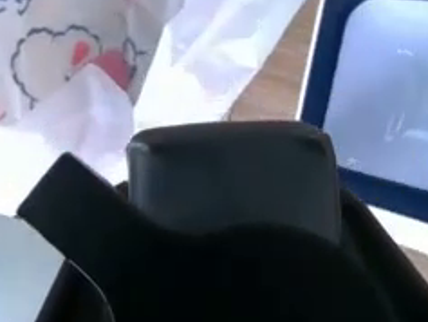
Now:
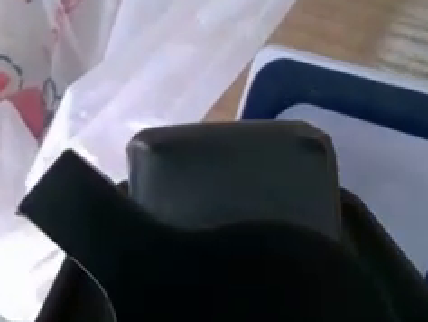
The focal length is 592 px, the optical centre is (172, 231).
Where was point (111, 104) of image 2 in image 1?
[201, 35]
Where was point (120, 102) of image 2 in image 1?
[208, 32]
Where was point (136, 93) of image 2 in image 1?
[221, 22]
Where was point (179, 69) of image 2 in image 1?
out of view
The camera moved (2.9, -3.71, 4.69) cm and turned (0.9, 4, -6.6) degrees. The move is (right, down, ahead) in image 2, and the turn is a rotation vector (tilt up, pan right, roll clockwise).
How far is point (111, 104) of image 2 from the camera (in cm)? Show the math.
Match in image 1: (201, 35)
Lens distortion: small
Corrected for the turn = (201, 35) rotated by (-0.9, -4, 6.6) degrees = (181, 48)
Parallax in x = 181 - 111 = 70 px
Pixels from centre = 181 - 172 = 9 px
Depth = (focal length * move right - pixels from centre * move ahead) / parallax = (592 * 2.9 - 9 * 4.69) / 70 = (1716.8 - 42.21) / 70 = 1674.59 / 70 = 23.9 cm
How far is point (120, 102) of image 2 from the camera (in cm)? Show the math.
Match in image 1: (208, 32)
Lens distortion: small
Corrected for the turn = (208, 32) rotated by (-0.9, -4, 6.6) degrees = (189, 46)
Parallax in x = 189 - 120 = 69 px
Pixels from centre = 189 - 172 = 17 px
Depth = (focal length * move right - pixels from centre * move ahead) / parallax = (592 * 2.9 - 17 * 4.69) / 69 = (1716.8 - 79.73) / 69 = 1637.07 / 69 = 23.7 cm
